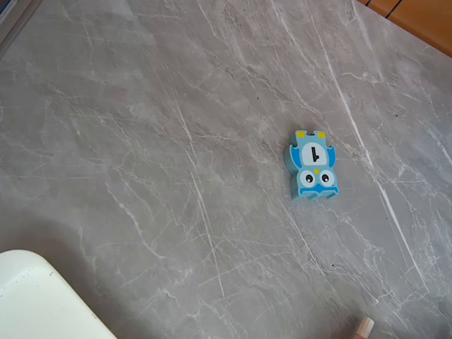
How far from the camera would you say the blue owl block is in centimeters? Don't use digits.

thirty-five centimetres

Determine the physical width of the blue owl block. Report lengths in centimeters. Don't use digits.

five centimetres

